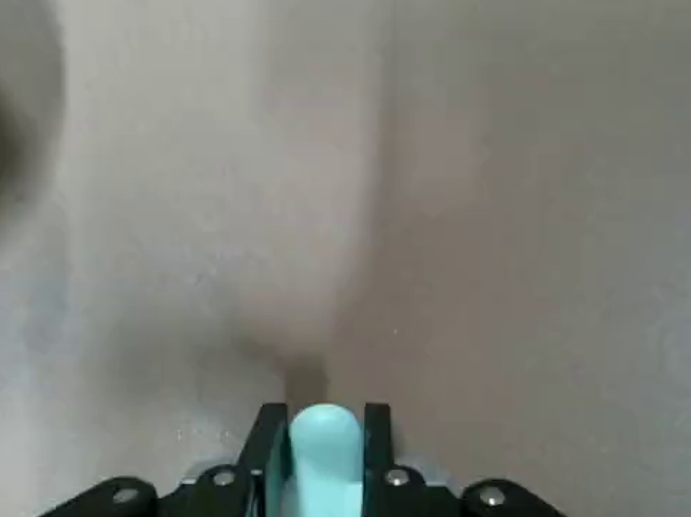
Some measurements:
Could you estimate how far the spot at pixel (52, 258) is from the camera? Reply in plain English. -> It's about 16.8 cm away.
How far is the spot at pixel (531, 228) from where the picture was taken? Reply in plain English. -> It's roughly 16.6 cm from the lens.
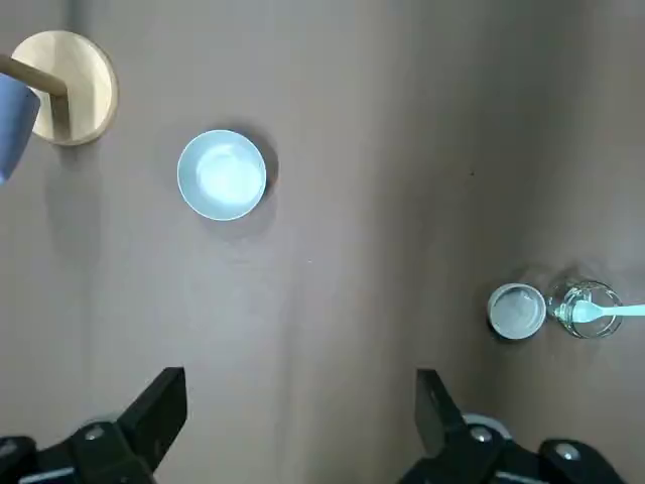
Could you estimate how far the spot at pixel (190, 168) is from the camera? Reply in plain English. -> It's about 55.1 cm away.
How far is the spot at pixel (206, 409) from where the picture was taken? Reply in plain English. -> It's roughly 61.4 cm from the lens.
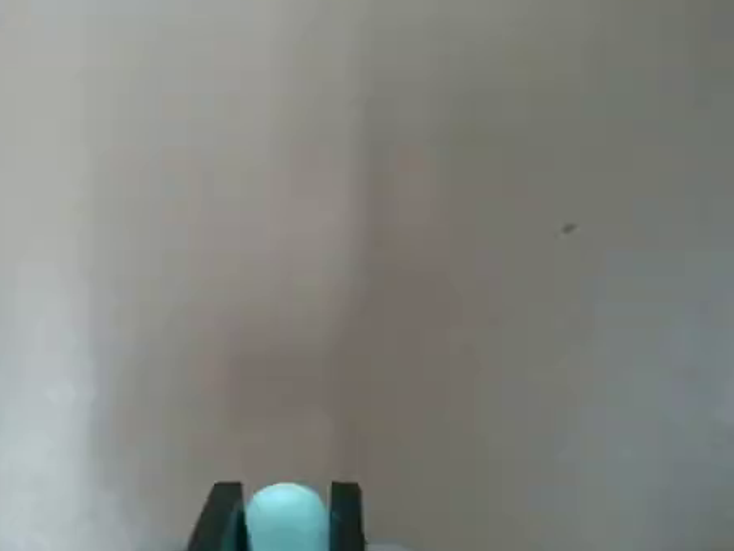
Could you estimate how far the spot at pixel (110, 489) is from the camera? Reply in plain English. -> It's about 24.9 cm away.
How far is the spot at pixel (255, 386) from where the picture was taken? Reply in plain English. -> It's roughly 26.0 cm from the lens.
